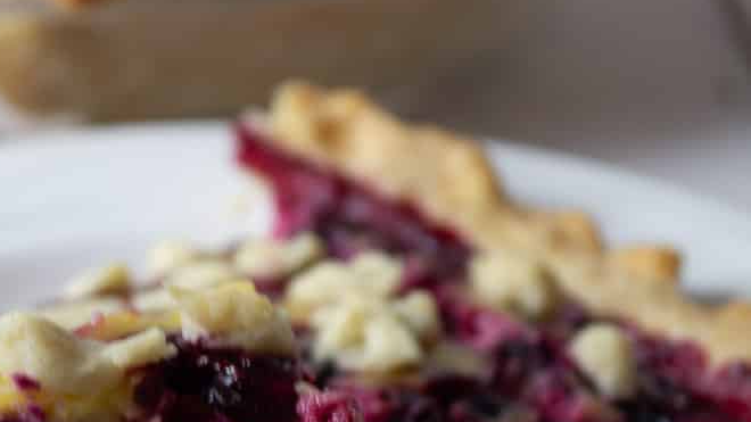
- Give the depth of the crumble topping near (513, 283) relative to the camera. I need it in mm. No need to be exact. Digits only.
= 454
